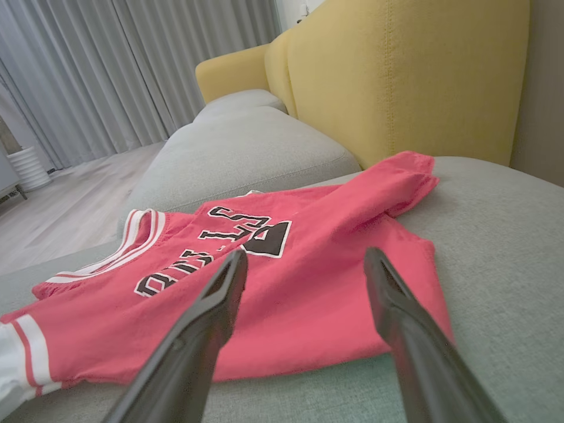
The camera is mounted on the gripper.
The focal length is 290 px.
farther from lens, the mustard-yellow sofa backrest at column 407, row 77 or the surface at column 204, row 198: the surface at column 204, row 198
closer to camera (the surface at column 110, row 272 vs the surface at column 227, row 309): the surface at column 227, row 309
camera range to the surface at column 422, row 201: 31.4cm
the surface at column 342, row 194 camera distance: 27.7cm
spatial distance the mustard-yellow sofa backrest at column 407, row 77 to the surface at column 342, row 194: 36.7cm
